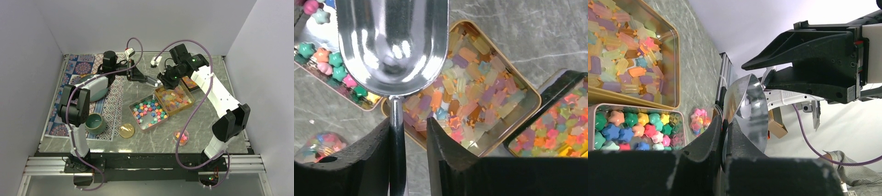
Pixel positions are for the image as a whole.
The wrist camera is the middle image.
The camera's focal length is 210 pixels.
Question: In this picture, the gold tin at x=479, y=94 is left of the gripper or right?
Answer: right

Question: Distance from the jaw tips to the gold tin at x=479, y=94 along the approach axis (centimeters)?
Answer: approximately 14.8 centimeters

